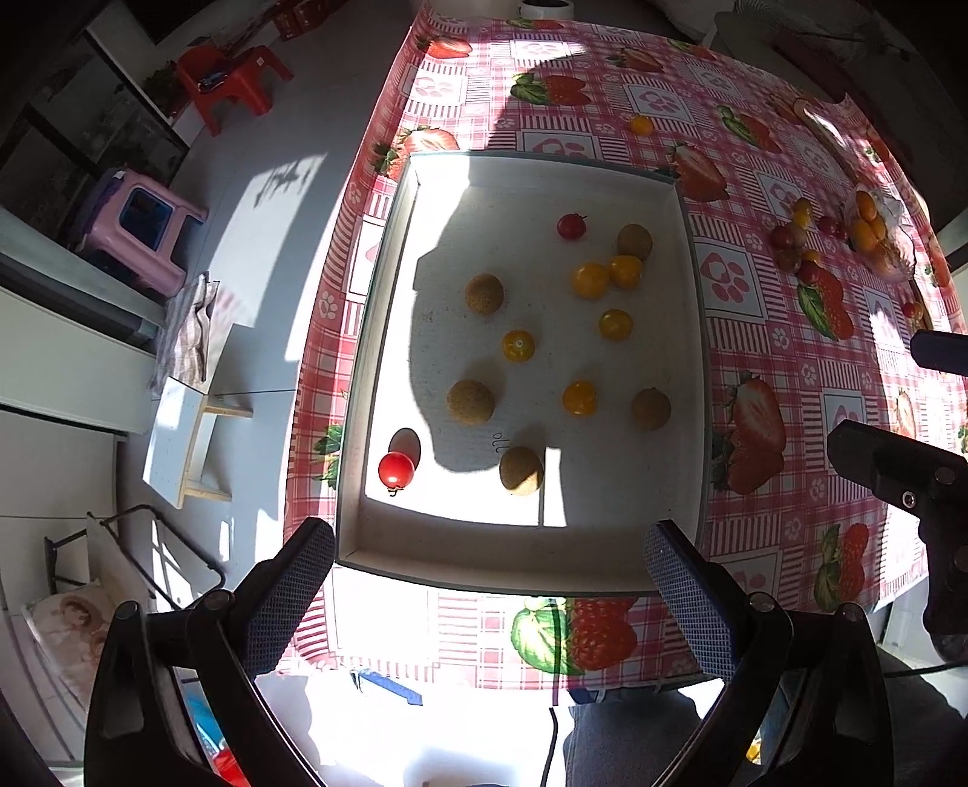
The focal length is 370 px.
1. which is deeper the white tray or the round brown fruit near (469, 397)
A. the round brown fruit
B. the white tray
B
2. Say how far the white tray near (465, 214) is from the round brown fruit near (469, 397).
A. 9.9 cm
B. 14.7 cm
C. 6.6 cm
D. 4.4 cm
B
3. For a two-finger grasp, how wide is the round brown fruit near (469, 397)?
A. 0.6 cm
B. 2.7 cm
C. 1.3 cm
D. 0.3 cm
B
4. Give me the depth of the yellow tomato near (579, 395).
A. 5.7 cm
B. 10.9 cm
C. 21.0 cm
C
